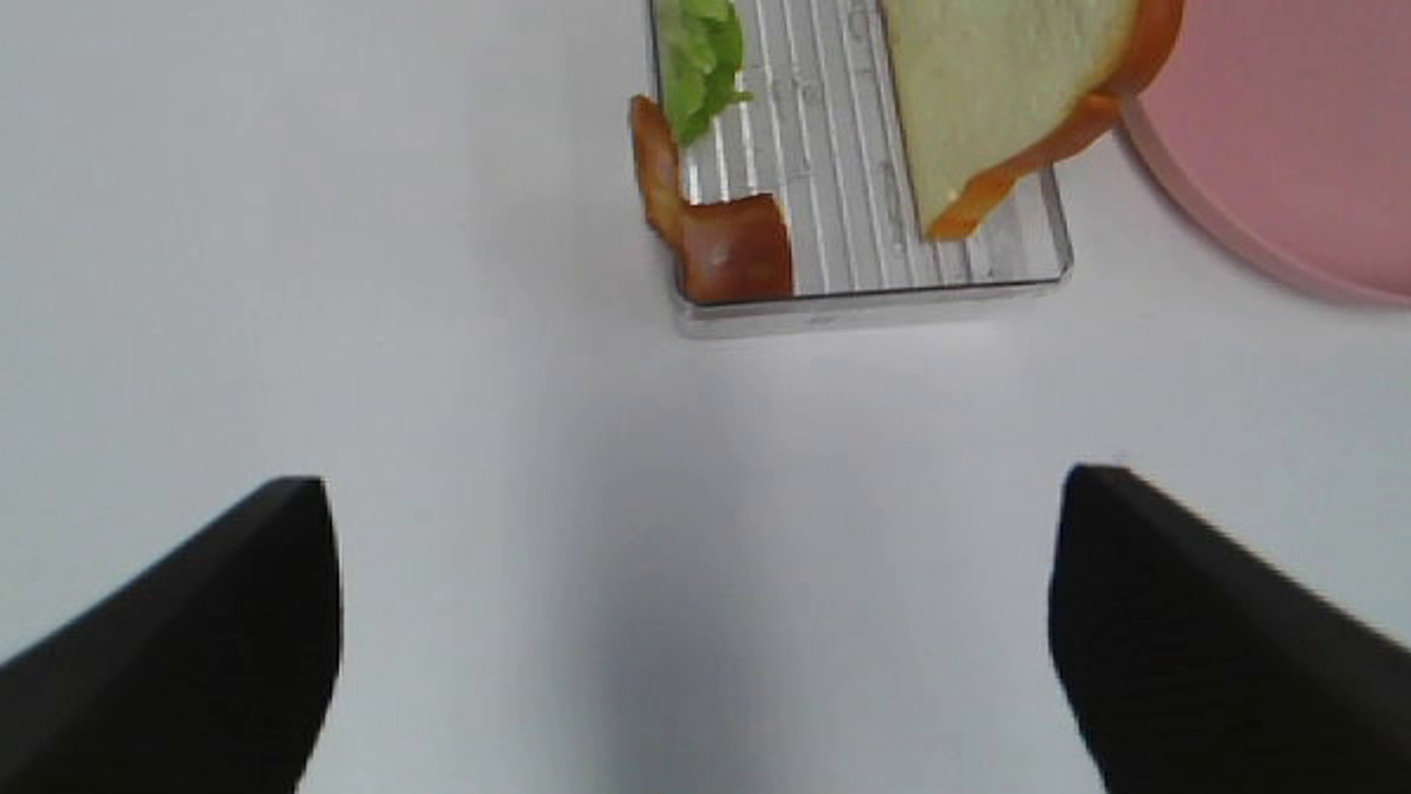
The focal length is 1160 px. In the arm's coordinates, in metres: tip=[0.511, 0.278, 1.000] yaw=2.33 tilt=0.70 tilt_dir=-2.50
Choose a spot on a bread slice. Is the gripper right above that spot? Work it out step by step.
Bread slice: at (1035, 10)
Spot straight below the gripper: (590, 616)
Error right in the picture ≈ 0.130 m
Error up in the picture ≈ 0.182 m
Picture right, in the arm's axes = (cos(yaw), sin(yaw)) = (cos(2.33), sin(2.33)) = (-0.688, 0.725)
Picture up, in the arm's axes = (-sin(yaw), cos(yaw)) = (-0.725, -0.688)
Move = error right × picture right + error up × picture up = 0.130 × (-0.688, 0.725) + 0.182 × (-0.725, -0.688) = (-0.221, -0.031) m
Goal = tip + move = (0.511, 0.278) + (-0.221, -0.031) = (0.290, 0.247) m
Distance to move = √((-0.221)² + (-0.031)²) = 0.223 m
Lined up (within 0.02 m)? 0.223 ≥ 0.02, so no
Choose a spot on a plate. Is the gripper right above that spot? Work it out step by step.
Plate: at (1292, 123)
Spot straight below the gripper: (590, 616)
Error right in the picture ≈ 0.269 m
Error up in the picture ≈ 0.190 m
Picture right, in the arm's axes = (cos(yaw), sin(yaw)) = (cos(2.33), sin(2.33)) = (-0.688, 0.725)
Picture up, in the arm's axes = (-sin(yaw), cos(yaw)) = (-0.725, -0.688)
Move = error right × picture right + error up × picture up = 0.269 × (-0.688, 0.725) + 0.190 × (-0.725, -0.688) = (-0.323, 0.064) m
Goal = tip + move = (0.511, 0.278) + (-0.323, 0.064) = (0.188, 0.342) m
Distance to move = √((-0.323)² + 0.064²) = 0.329 m
Lined up (within 0.02 m)? 0.329 ≥ 0.02, so no
